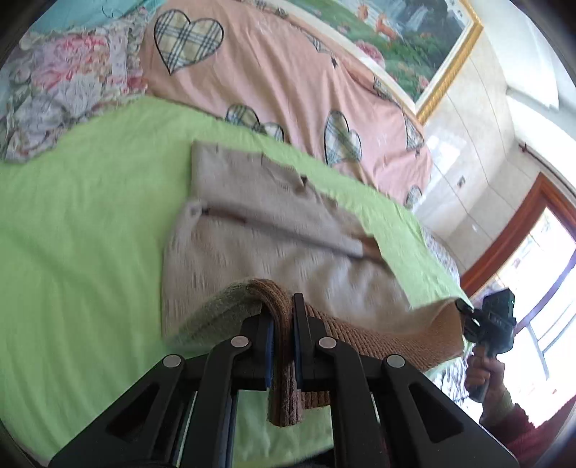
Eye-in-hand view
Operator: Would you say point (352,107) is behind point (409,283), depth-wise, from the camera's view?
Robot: yes
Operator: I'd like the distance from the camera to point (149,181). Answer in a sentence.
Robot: Point (149,181) has a depth from the camera of 280 mm.
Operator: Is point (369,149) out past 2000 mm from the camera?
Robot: no
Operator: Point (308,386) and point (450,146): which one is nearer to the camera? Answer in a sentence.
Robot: The nearer to the camera, of point (308,386) and point (450,146), is point (308,386).
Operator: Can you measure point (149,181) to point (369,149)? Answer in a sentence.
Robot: As the crow flies, point (149,181) to point (369,149) is 761 mm.
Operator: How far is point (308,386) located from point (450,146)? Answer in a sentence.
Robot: The real-world distance between point (308,386) and point (450,146) is approximately 1600 mm.
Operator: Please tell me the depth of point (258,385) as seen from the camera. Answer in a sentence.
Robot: The picture puts point (258,385) at a depth of 64 mm.
